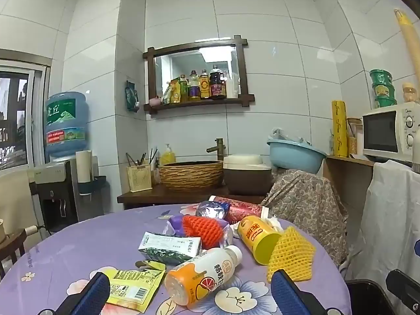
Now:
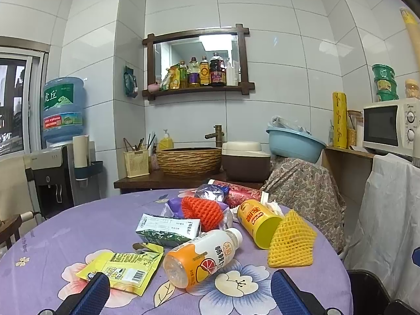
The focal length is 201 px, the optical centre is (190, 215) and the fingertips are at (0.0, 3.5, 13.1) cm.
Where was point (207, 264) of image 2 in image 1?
[206, 283]
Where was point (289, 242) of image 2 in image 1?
[288, 258]
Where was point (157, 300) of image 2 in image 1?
out of view
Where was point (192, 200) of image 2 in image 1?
[192, 219]
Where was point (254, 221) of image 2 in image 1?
[253, 238]
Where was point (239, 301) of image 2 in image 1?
out of view
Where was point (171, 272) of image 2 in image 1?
[172, 290]
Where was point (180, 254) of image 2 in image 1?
[180, 274]
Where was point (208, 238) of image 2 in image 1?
[208, 257]
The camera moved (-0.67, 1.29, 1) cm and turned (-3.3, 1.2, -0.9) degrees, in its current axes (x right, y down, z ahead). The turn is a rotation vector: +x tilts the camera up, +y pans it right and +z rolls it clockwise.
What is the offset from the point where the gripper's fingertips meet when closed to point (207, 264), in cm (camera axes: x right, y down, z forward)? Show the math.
In image 1: (206, 283)
Lens distortion: small
Without the rotation = (206, 283) rotated by (3.3, -1.2, 0.9) degrees = (201, 270)
Shift in x = 201 - 207 = -6 px, too small to triangulate
Estimated depth ≈ 26.6 cm
Right of the camera = (x - centre x) * depth / focal length = (207 - 190) * 26.6 / 201 = 2.2 cm
Down from the camera = (y - centre y) * depth / focal length = (264 - 215) * 26.6 / 201 = 6.5 cm
From the fingertips = (right, down, depth) - fingertips = (2.2, 6.5, 26.6) - (0.0, 3.5, 13.1) = (2.2, 3.0, 13.5) cm
Between the fingers? no
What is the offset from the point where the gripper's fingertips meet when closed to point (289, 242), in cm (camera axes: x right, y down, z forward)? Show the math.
In image 1: (288, 258)
Lens distortion: too large to triangulate
Estimated depth ≈ 31.4 cm
Right of the camera ≈ 17.0 cm
Down from the camera ≈ 4.6 cm
From the fingertips = (right, down, depth) - fingertips = (17.0, 4.6, 31.4) - (0.0, 3.5, 13.1) = (17.0, 1.1, 18.3) cm
Between the fingers? no
